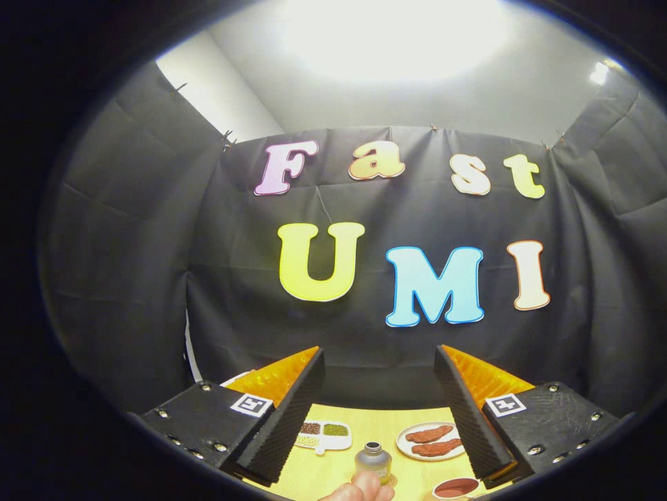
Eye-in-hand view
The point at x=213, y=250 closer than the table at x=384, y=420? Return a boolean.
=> false
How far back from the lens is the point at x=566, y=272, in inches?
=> about 21.2 inches
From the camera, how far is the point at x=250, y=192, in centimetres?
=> about 94.1 centimetres
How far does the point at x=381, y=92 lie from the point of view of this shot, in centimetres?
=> about 164.7 centimetres
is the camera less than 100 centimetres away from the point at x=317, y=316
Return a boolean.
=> true
